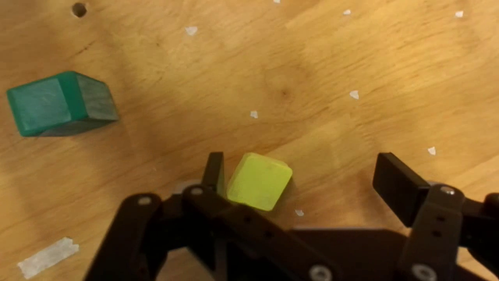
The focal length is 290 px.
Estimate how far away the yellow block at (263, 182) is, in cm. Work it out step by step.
Physical size ≈ 3.2 cm
Edges: (234, 173), (283, 189)
Apparent size = sqrt((283 - 234)^2 + (189 - 173)^2) = 52 px
Depth = focal length * physical size / apparent size = 290 * 3.2 / 52 = 17.8 cm
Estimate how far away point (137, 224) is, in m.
0.093
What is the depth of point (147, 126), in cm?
19.6
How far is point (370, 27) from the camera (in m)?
0.200
